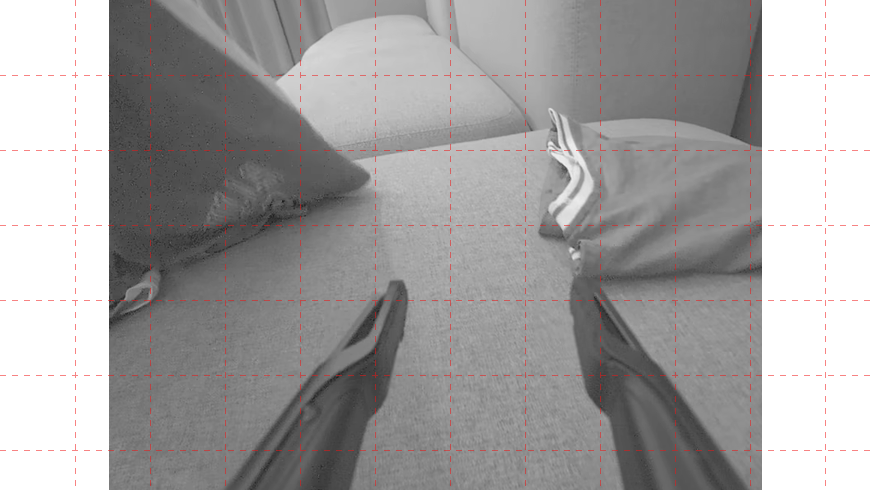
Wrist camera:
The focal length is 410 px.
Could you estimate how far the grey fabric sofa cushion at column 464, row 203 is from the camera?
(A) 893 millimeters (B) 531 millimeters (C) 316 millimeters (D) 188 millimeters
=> (C) 316 millimeters
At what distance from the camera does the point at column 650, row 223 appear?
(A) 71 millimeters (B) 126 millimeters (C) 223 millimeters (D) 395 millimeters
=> (C) 223 millimeters
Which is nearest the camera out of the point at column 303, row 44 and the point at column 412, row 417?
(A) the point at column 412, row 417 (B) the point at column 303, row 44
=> (A) the point at column 412, row 417
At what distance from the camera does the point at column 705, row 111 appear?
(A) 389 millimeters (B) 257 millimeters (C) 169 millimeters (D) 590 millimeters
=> (D) 590 millimeters
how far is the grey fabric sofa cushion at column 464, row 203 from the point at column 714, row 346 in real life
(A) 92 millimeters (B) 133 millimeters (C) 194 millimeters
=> (C) 194 millimeters
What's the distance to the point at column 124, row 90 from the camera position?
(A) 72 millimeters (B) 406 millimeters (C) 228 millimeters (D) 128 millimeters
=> (C) 228 millimeters
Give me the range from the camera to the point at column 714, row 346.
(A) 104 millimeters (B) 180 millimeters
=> (B) 180 millimeters
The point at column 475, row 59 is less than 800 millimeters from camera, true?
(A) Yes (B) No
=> (B) No
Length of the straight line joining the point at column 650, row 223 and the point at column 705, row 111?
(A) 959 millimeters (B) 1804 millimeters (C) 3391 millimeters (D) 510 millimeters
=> (D) 510 millimeters
